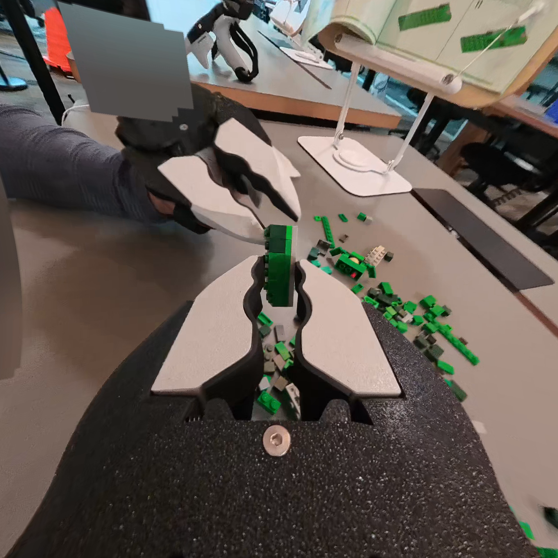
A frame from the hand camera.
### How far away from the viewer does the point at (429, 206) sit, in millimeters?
Around 442 millimeters.

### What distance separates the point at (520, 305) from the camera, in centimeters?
Around 31.0 centimeters.

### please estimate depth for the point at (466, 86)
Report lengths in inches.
Around 12.4 inches.

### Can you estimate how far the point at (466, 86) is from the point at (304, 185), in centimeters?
Around 24.5 centimeters.

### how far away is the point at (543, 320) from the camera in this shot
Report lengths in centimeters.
Around 30.3 centimeters.

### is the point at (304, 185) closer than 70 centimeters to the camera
Yes.

